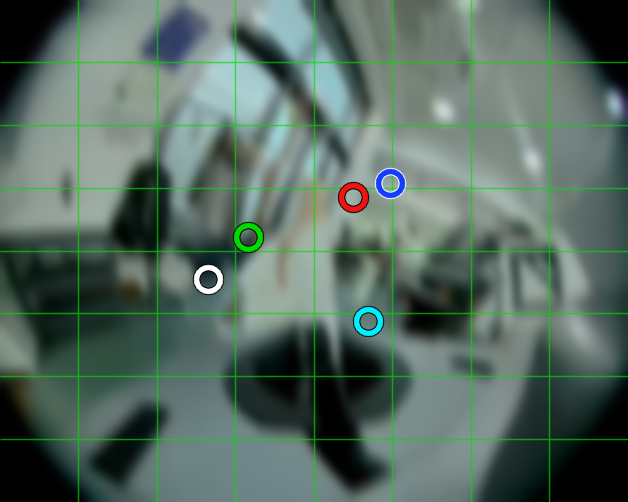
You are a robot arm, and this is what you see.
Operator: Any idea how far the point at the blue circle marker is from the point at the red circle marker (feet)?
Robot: 4.2 feet.
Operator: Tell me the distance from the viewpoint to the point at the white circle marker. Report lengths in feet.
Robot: 4.6 feet.
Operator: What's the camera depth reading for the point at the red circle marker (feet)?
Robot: 14.2 feet.
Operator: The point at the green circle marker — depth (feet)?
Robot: 2.7 feet.
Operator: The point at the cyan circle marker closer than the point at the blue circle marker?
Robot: Yes.
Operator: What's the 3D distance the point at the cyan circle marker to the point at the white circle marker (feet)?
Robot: 7.5 feet.
